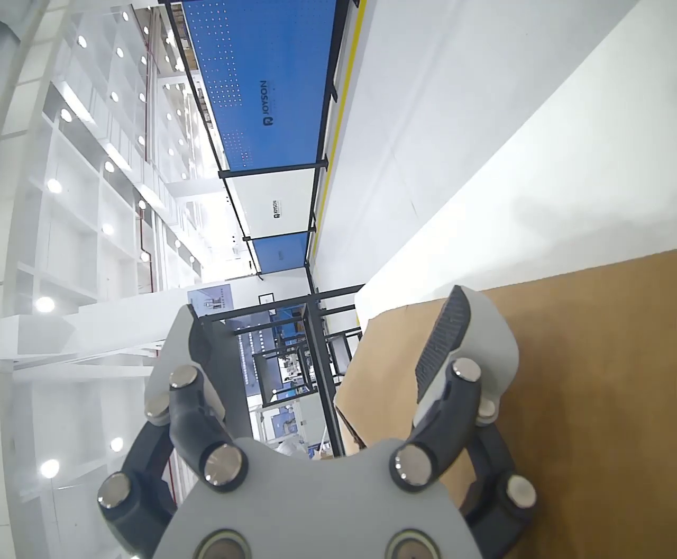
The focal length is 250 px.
The surface at x=442, y=437 and the surface at x=557, y=124 are 21.5 cm apart.
Of the pair the surface at x=598, y=213 and the surface at x=523, y=159, the one farther out is the surface at x=523, y=159.
The depth of the surface at x=433, y=233 is 32.5 cm.
